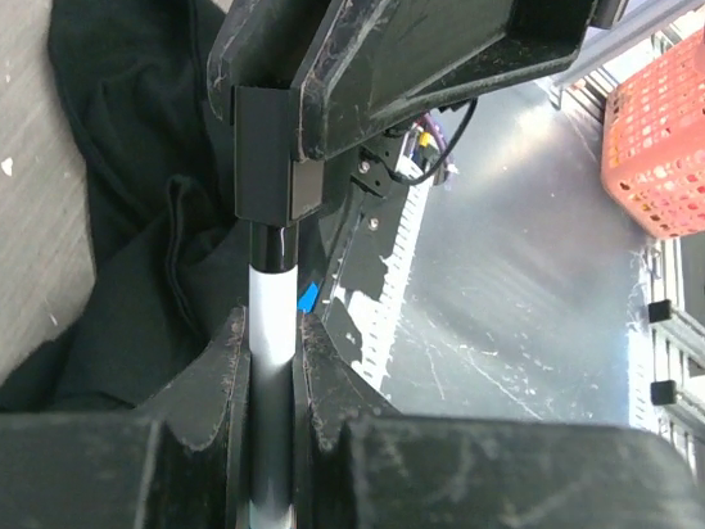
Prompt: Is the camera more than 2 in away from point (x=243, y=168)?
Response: yes

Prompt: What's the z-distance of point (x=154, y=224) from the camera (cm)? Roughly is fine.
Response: 34 cm from the camera.

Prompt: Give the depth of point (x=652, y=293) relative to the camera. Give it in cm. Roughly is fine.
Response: Estimated at 79 cm.

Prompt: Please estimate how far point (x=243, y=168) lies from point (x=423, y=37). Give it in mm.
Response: They're about 38 mm apart.

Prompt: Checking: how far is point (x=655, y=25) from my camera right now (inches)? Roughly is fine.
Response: Roughly 29 in from the viewpoint.

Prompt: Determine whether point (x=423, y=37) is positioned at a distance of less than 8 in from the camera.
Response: yes

